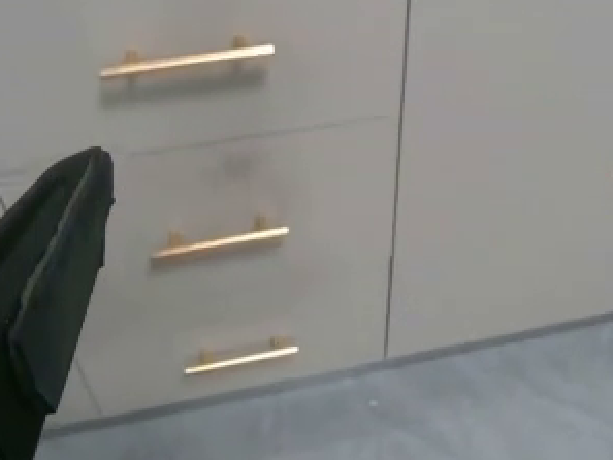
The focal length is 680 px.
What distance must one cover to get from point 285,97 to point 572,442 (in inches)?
28.10

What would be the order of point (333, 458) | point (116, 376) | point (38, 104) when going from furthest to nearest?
point (333, 458) → point (116, 376) → point (38, 104)

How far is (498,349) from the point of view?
3.640 ft

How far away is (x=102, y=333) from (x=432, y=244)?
0.417 metres

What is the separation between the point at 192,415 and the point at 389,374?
309 millimetres

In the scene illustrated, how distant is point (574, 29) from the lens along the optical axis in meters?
0.665

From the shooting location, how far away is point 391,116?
2.259ft

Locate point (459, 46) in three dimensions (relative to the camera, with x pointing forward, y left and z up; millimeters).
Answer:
(646, -147, 178)

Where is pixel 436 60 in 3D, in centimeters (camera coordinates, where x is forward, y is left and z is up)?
(65.3, -12.6, 16.6)

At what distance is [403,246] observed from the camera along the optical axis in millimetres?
836

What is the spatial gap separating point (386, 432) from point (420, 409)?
6.3 cm

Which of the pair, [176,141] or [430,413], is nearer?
[176,141]

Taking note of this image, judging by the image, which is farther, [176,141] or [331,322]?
[331,322]

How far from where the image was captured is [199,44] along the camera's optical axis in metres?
0.584

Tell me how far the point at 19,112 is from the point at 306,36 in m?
0.262

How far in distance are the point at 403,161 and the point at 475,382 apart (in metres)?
0.491

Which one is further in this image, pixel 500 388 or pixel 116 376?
pixel 500 388

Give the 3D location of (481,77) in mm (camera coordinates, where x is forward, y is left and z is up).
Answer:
(680, -178, 156)

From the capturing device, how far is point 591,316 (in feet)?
3.510

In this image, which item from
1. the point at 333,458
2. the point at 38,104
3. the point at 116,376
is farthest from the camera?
the point at 333,458

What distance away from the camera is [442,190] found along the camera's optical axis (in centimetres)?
78.3

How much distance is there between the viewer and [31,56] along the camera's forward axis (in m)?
0.560

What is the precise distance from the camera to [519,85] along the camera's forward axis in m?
0.698
